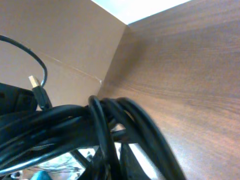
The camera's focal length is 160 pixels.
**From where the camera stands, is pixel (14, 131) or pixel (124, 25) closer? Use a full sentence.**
Looking at pixel (14, 131) and pixel (124, 25), what sits nearer the lens is pixel (14, 131).

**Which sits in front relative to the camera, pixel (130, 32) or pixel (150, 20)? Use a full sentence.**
Comparing how far pixel (130, 32) and pixel (150, 20) are from the camera, the nearer is pixel (150, 20).

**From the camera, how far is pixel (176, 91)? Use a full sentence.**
The range from the camera to pixel (176, 91) is 55.4 cm.

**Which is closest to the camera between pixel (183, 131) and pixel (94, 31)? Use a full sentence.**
From the camera's viewpoint, the closer of pixel (183, 131) and pixel (94, 31) is pixel (183, 131).

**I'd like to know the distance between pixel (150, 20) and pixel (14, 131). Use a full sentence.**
Going straight from pixel (150, 20) to pixel (14, 131) covers 89.2 cm.

